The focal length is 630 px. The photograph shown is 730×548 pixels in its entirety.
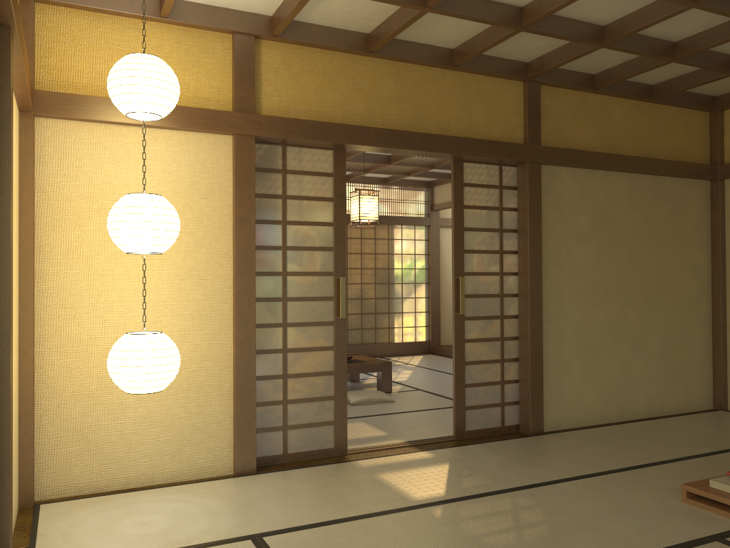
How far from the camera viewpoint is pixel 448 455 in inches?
178

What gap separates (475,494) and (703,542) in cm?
119

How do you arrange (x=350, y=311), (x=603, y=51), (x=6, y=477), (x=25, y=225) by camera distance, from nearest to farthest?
(x=6, y=477)
(x=25, y=225)
(x=603, y=51)
(x=350, y=311)

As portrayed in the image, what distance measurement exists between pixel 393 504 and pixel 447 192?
25.1 feet

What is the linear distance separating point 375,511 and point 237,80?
281 cm

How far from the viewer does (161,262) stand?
3.97m

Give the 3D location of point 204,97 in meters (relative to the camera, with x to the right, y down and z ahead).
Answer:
(-1.04, -1.15, 4.11)

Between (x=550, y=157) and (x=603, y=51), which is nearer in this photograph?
(x=603, y=51)

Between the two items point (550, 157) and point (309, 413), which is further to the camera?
point (550, 157)

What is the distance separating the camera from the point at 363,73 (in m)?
4.60

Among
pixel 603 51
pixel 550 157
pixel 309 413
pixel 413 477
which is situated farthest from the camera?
pixel 550 157

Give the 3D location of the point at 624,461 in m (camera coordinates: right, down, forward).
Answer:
(1.79, 1.29, 4.37)

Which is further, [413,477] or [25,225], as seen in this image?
[413,477]

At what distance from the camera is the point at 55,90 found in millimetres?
3734

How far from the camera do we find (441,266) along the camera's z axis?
11121mm

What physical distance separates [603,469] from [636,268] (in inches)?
89.0

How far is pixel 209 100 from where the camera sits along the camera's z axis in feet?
13.5

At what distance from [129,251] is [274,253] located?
134 cm

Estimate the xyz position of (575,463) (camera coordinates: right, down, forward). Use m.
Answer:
(1.44, 1.29, 4.32)

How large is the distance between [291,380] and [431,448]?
3.96 feet

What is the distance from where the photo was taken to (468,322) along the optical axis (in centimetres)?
511

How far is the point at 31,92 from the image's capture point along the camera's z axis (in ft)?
11.4

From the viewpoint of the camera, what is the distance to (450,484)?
12.7 feet
